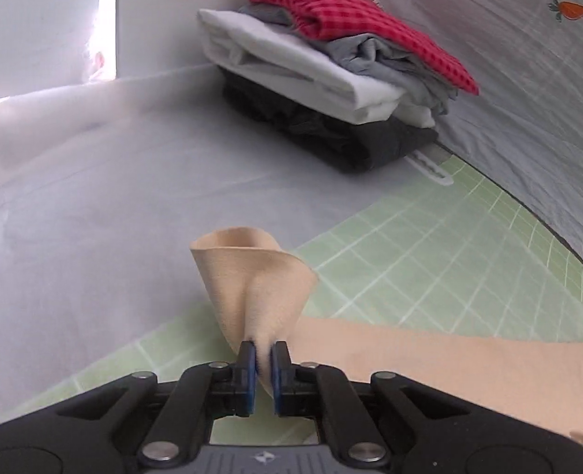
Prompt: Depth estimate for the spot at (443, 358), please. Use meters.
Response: 0.232 m

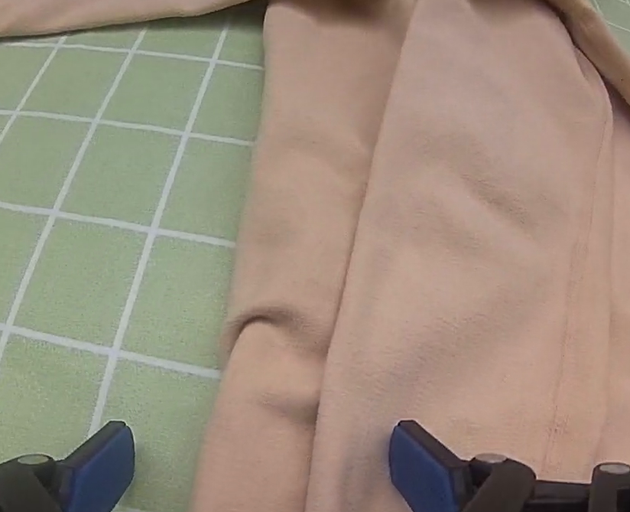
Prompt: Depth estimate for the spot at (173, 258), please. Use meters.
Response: 0.189 m

